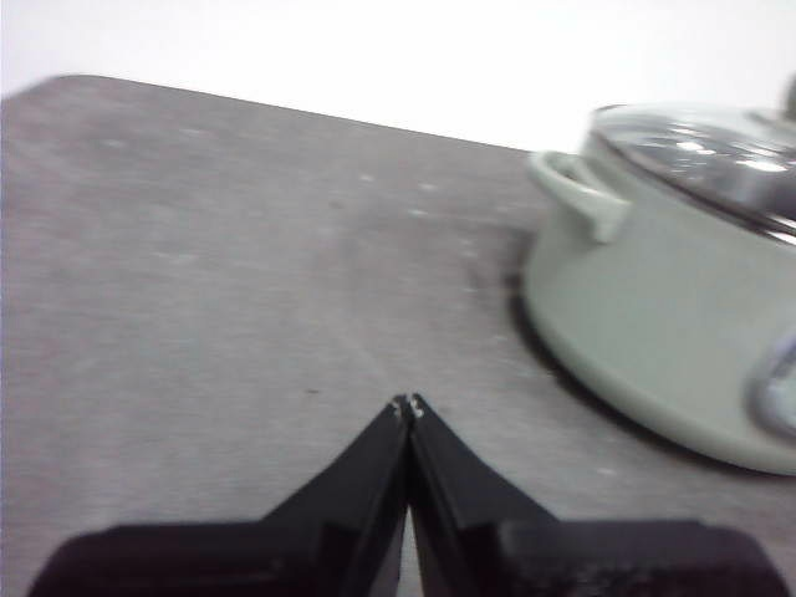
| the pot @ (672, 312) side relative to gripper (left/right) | Right. |
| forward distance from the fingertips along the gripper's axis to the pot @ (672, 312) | 14.7 centimeters. |
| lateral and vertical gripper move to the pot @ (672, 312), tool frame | 13.2 centimeters to the right, 3.3 centimeters down. |
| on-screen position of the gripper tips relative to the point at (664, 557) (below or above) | Above. |
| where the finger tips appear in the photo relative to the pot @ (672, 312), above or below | Below. |
